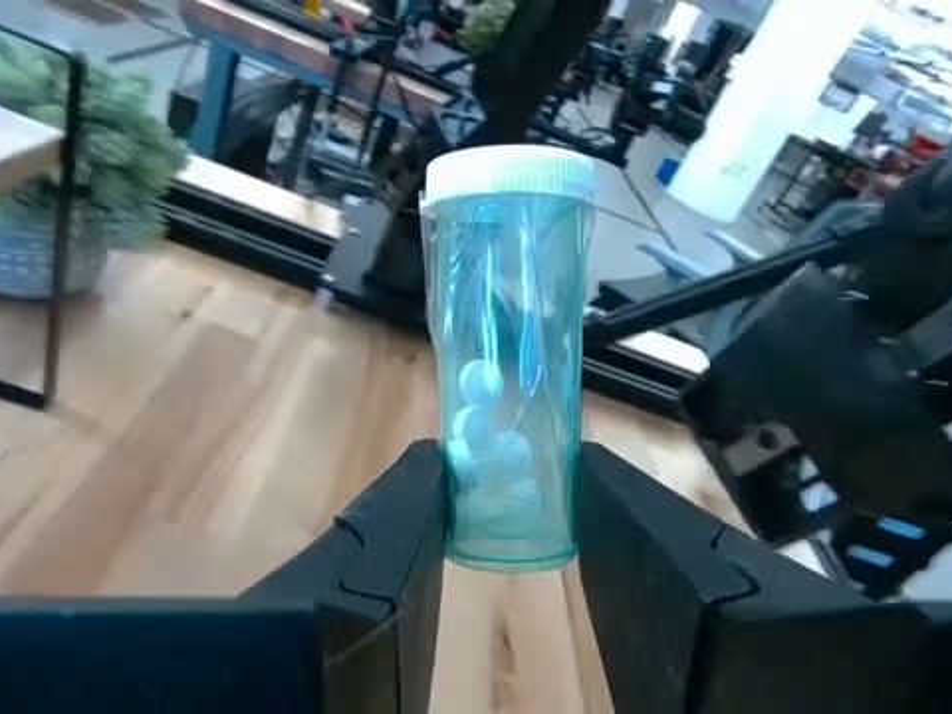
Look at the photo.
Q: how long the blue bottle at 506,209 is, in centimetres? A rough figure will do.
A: approximately 6 centimetres
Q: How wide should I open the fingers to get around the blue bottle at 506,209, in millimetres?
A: approximately 23 millimetres
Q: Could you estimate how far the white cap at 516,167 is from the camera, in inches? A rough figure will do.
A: approximately 4 inches
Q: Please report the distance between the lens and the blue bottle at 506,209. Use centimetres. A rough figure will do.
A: approximately 10 centimetres
